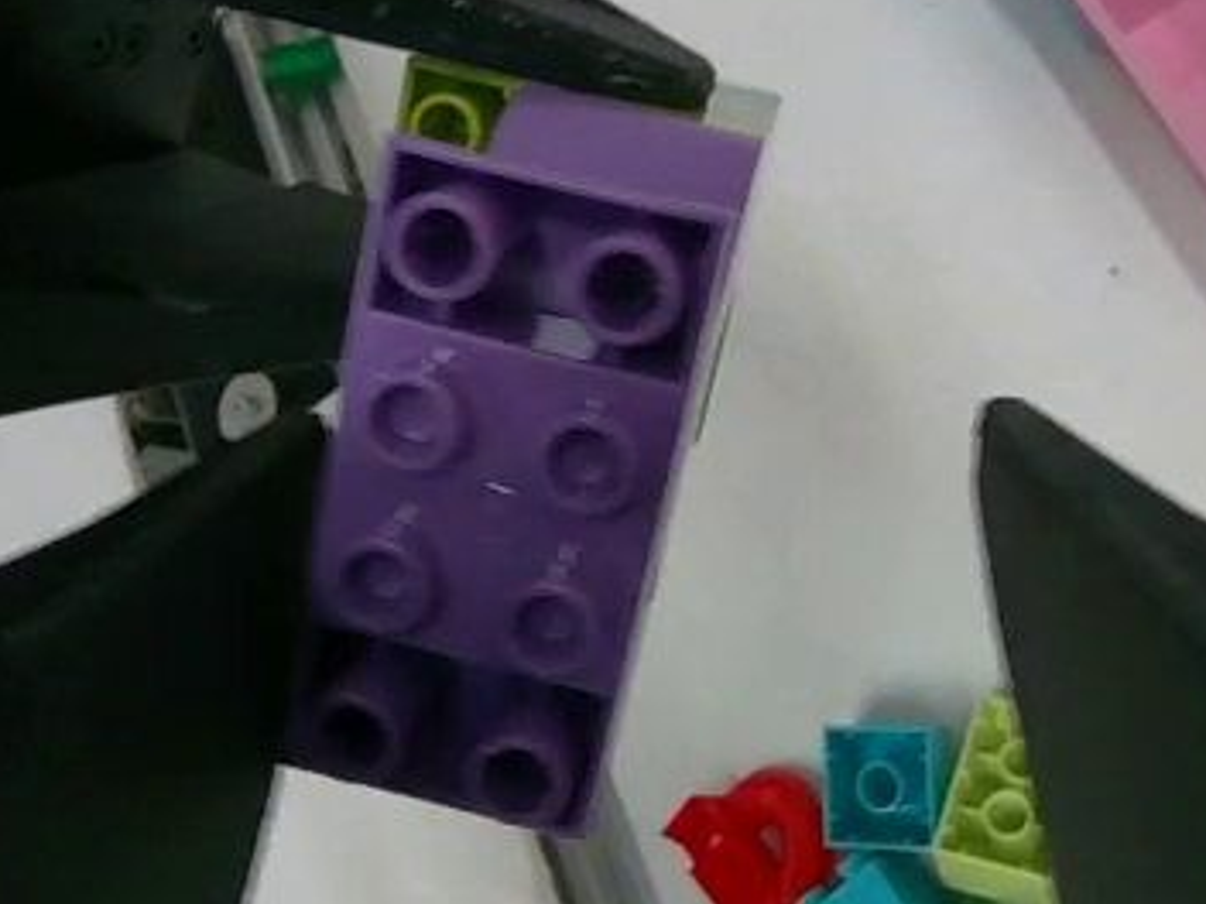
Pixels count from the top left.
**Question:** real length of the matte lilac two-by-two brick?
**Answer:** 2.7 inches

**Question:** narrower than 2.8 inches, the matte lilac two-by-two brick?
**Answer:** yes

**Question:** How far away from the viewer does the matte lilac two-by-two brick sit?
**Answer:** 5.0 inches

